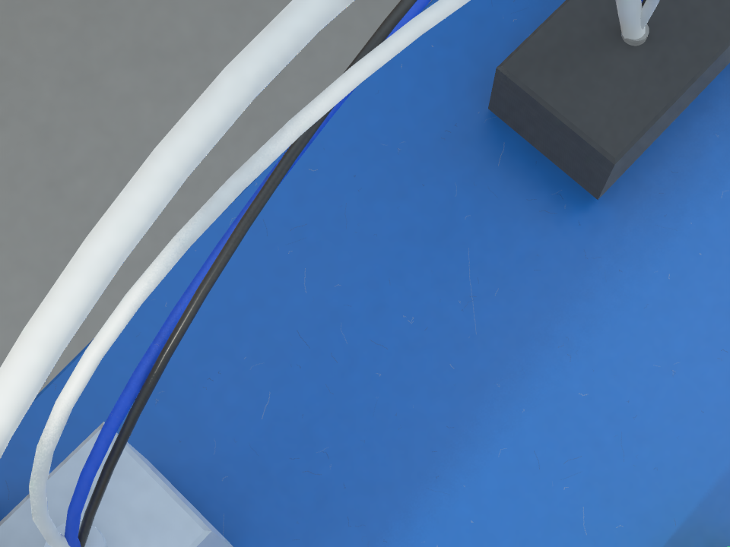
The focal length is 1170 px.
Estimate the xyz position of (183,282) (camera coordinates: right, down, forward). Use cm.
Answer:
(-9.6, 0.5, 61.4)

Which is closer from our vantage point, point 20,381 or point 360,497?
point 20,381

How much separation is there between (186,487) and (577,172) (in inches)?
10.24

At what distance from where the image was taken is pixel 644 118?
0.59m

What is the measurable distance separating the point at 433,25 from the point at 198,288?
4.57 inches

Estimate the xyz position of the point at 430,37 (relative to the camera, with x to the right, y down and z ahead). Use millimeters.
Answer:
(37, -134, 659)

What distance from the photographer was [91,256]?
304 millimetres

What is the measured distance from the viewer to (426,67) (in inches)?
25.71

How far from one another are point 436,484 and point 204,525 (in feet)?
0.48

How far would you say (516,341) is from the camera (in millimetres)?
603

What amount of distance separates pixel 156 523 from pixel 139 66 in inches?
46.91

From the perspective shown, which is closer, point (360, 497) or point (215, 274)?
point (215, 274)

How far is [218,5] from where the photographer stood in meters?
1.61

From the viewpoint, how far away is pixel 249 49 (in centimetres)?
32.6

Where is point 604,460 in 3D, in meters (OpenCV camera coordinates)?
(0.120, 0.093, 0.583)

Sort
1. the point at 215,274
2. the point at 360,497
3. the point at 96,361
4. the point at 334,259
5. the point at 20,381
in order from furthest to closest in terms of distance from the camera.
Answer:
the point at 334,259 > the point at 360,497 > the point at 215,274 > the point at 96,361 > the point at 20,381

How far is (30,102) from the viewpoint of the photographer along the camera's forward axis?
156.3cm

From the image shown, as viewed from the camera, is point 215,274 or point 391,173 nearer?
point 215,274

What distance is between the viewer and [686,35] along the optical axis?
60.1 centimetres

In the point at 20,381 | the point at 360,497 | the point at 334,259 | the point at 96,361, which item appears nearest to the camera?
the point at 20,381

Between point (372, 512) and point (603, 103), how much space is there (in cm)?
23.5

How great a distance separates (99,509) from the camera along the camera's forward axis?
1.556 feet

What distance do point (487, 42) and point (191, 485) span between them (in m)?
0.29
